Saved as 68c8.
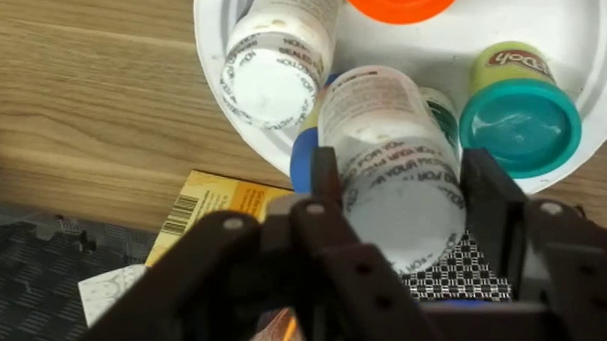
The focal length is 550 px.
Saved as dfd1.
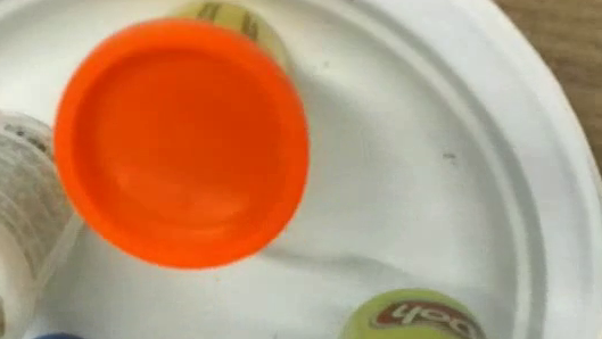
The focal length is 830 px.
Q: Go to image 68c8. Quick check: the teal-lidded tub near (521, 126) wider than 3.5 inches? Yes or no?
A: no
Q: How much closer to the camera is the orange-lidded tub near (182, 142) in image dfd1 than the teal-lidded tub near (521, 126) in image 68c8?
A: 3.0 inches
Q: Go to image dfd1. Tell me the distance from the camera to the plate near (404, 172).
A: approx. 8.6 inches
